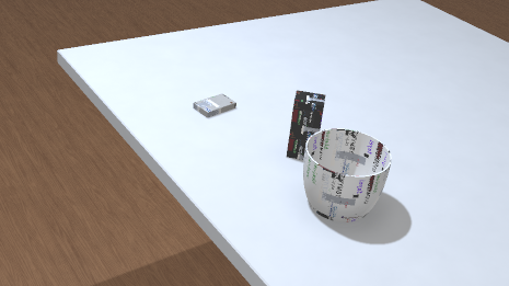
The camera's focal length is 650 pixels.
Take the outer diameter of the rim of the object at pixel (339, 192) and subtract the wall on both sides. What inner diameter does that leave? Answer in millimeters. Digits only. 116
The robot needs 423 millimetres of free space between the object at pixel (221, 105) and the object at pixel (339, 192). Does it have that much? no
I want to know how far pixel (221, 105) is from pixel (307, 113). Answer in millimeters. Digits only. 198
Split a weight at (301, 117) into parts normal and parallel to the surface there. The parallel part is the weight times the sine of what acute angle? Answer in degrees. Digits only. 90
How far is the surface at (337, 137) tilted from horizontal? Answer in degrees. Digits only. 89
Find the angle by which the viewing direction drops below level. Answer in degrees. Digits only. 32
